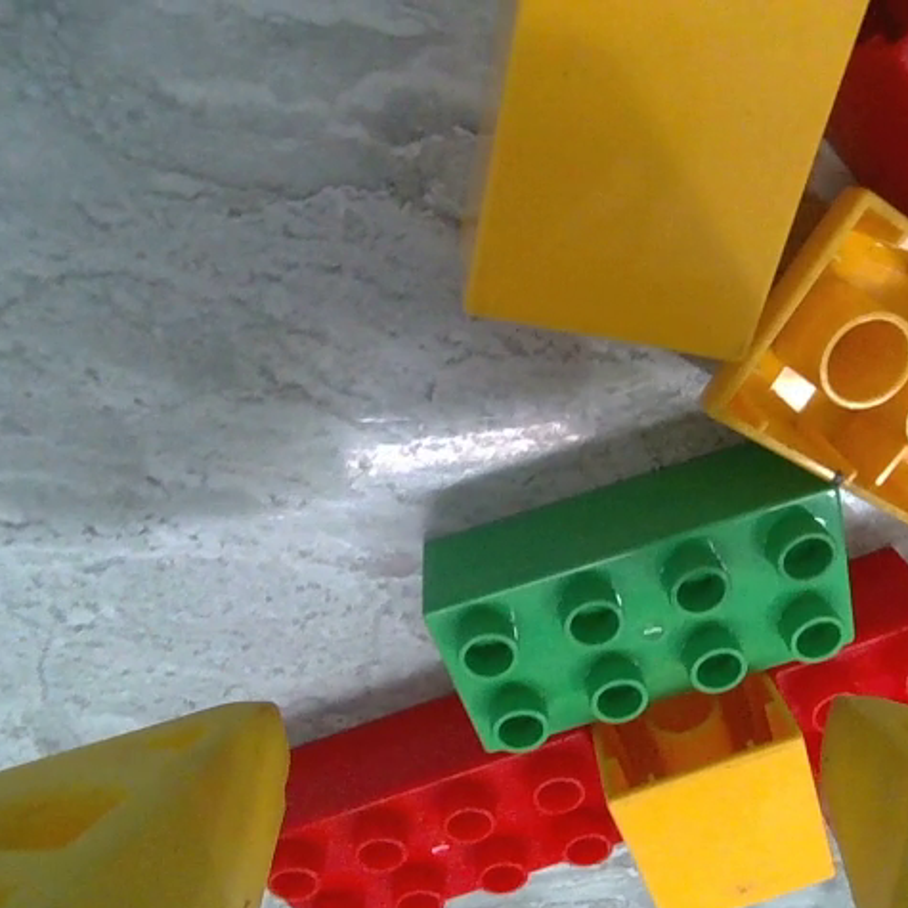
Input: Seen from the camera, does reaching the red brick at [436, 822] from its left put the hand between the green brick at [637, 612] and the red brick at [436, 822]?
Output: No
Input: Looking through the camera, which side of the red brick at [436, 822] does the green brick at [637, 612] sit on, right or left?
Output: Right
